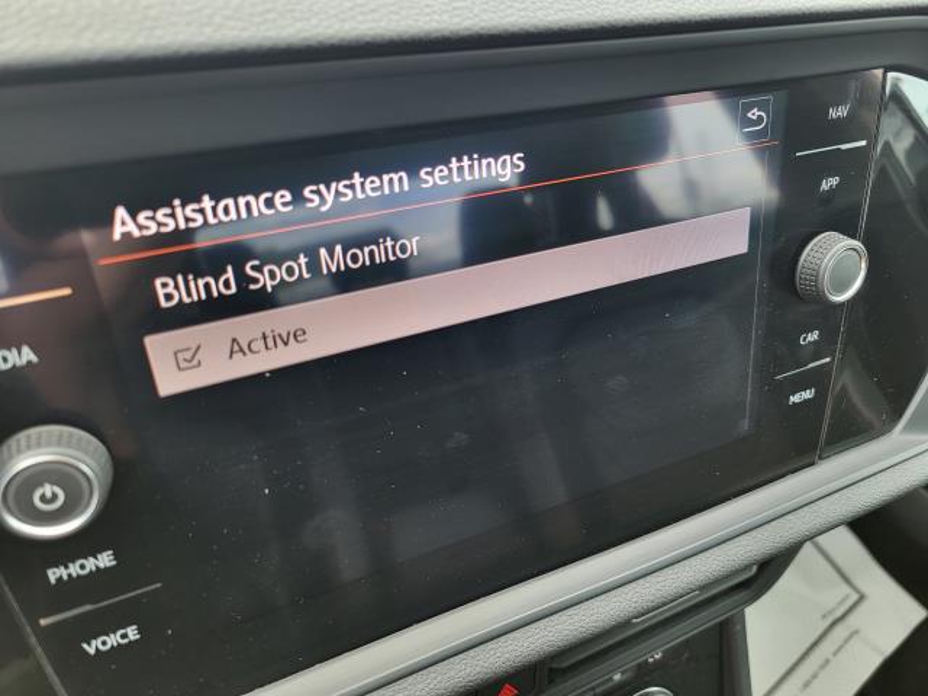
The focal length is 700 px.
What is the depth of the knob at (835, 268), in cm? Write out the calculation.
Edge pixels: (795, 267), (868, 267)
Physical size: about 2.2 cm
Size in pixels = 868 - 795 = 73 px
Depth = focal length * physical size / size in pixels = 700 * 2.2 / 73 = 21.1 cm
